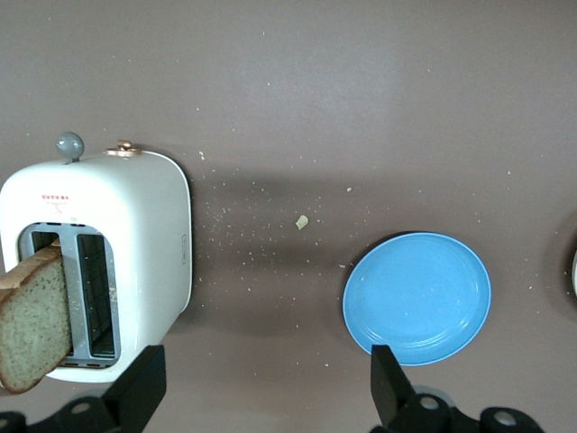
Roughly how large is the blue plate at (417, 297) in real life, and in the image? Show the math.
True size ≈ 19.6 cm
Opposite edges: (343, 299), (489, 299)
Apparent size = 489 − 343 = 146 px
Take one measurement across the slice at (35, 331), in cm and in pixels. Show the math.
True size ≈ 11.3 cm
Opposite edges: (35, 253), (35, 384)
Apparent size = 384 − 253 = 131 px
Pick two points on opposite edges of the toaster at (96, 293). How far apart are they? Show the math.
True size ≈ 22.8 cm
Opposite edges: (96, 154), (96, 382)
Apparent size = 382 − 154 = 228 px
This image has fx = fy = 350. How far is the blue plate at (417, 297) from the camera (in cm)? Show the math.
Distance from the camera = focal length × true size / apparent size = 350 × 19.6 / 146 = 47.0 cm
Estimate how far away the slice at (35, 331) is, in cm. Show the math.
Distance from the camera = focal length × true size / apparent size = 350 × 11.3 / 131 = 30.2 cm
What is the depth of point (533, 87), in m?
0.417
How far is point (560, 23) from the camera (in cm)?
39.9
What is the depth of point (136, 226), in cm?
31.8
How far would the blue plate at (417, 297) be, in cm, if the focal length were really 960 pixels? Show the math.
Distance from the camera = focal length × true size / apparent size = 960 × 19.6 / 146 = 128.9 cm
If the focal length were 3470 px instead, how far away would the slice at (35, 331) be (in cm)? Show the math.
Distance from the camera = focal length × true size / apparent size = 3470 × 11.3 / 131 = 299.3 cm
